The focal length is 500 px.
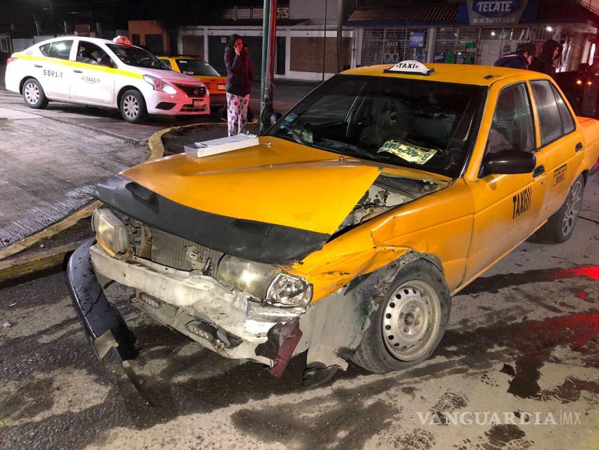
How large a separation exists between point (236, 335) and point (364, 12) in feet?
99.3

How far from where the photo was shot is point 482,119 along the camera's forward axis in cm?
344

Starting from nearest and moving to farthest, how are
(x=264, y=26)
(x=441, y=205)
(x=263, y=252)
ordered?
(x=263, y=252) < (x=441, y=205) < (x=264, y=26)

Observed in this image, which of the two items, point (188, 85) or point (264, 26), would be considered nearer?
point (264, 26)

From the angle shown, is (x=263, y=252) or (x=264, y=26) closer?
(x=263, y=252)

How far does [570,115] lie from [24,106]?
37.9 feet

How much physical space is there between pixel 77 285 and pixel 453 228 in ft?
7.79

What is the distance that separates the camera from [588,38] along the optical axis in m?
29.1

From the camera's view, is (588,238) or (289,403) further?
(588,238)

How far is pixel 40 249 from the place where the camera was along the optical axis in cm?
439

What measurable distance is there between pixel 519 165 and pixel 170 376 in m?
2.52

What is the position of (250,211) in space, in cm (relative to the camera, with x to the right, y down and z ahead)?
(-26, -7, 267)

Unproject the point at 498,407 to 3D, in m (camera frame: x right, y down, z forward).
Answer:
(1.10, 1.01, 2.77)

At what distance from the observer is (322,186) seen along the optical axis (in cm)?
282

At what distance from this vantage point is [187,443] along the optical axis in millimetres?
2404

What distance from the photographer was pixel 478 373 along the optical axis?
10.1ft

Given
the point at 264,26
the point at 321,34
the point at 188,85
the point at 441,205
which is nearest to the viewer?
the point at 441,205

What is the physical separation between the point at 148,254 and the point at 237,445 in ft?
4.06

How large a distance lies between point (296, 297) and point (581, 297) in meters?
2.95

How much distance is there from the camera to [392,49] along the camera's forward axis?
94.8 feet

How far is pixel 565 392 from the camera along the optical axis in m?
2.94

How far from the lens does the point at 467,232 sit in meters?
3.24

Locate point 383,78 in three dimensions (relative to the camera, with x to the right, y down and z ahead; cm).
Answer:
(68, -117, 404)
